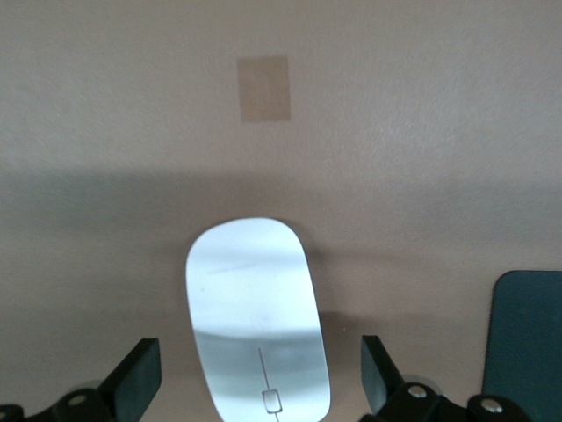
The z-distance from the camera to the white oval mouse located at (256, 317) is 6 in.
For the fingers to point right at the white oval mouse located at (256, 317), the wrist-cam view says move up.
